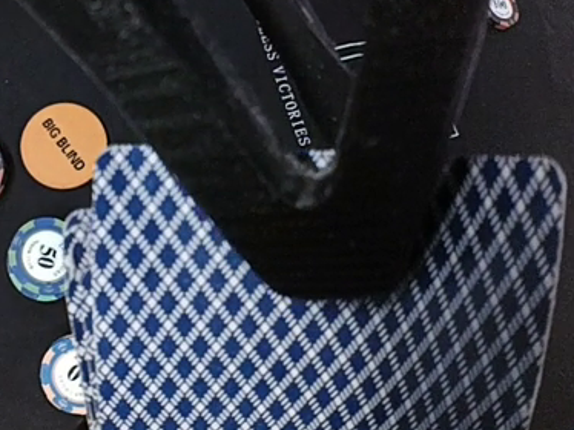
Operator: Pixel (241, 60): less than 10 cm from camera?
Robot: no
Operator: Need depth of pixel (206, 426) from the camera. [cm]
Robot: 6.5 cm
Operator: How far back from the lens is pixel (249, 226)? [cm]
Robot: 5.5 cm
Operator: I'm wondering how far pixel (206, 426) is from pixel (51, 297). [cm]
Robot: 20.8 cm
